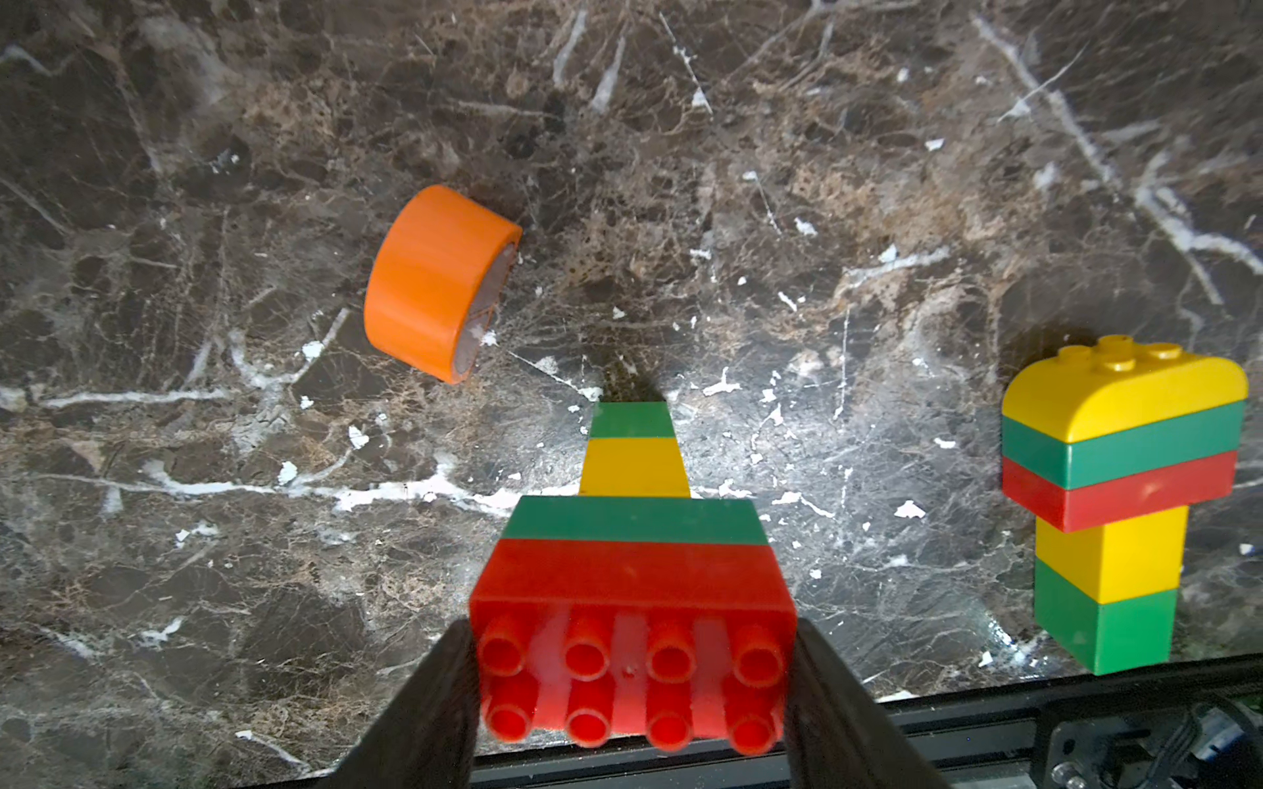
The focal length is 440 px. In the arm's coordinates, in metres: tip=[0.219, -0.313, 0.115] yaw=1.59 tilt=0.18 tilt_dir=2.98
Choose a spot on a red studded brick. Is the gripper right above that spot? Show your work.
Red studded brick: at (633, 580)
Going straight down, the gripper lands at: (626, 645)
Error right in the image ≈ 0.001 m
Error up in the image ≈ 0.016 m
Image right, in the arm's axes = (cos(yaw), sin(yaw)) = (cos(1.59), sin(1.59)) = (-0.019, 1.000)
Image up, in the arm's axes = (-sin(yaw), cos(yaw)) = (-1.000, -0.019)
Move = error right × image right + error up × image up = 0.001 × (-0.019, 1.000) + 0.016 × (-1.000, -0.019) = (-0.016, 0.001) m
Goal = tip + move = (0.219, -0.313) + (-0.016, 0.001) = (0.203, -0.312) m
Distance to move = √((-0.016)² + 0.001²) = 0.016 m
Lined up (within 0.02 m)? 0.016 < 0.02, so yes
